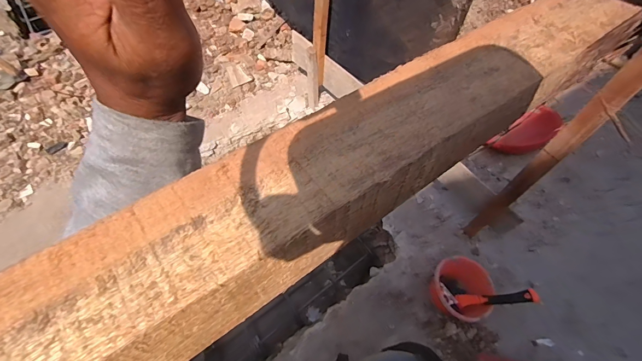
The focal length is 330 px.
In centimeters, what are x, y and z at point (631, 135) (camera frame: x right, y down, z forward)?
(152.8, -22.2, 162.6)

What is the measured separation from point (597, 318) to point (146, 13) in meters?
1.737

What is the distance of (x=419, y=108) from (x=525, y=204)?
1.705 m

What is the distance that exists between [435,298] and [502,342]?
0.266 m

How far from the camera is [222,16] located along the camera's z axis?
2.092m

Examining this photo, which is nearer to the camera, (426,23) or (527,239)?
(426,23)

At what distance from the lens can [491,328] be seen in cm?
123.6

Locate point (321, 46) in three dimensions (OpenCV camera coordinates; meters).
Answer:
(0.004, -0.629, 1.548)

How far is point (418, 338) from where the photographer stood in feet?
4.062

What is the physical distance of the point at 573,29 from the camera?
0.156 metres

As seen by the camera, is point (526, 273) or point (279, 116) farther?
point (279, 116)

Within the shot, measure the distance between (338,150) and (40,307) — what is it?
0.319 feet

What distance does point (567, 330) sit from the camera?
3.995 ft

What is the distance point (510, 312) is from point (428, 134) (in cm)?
143.5

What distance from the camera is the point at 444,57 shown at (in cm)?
14.4

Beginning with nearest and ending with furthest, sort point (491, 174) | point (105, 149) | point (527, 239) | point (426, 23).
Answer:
point (105, 149)
point (426, 23)
point (527, 239)
point (491, 174)

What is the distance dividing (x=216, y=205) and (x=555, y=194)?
1.848 meters

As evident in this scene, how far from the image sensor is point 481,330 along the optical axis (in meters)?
1.238

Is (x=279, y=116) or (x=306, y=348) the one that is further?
(x=279, y=116)

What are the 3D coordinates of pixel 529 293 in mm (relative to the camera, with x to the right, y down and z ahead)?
(687, 373, 1090)

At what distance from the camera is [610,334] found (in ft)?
4.093

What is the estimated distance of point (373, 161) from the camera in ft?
0.378

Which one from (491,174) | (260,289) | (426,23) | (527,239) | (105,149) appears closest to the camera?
(260,289)
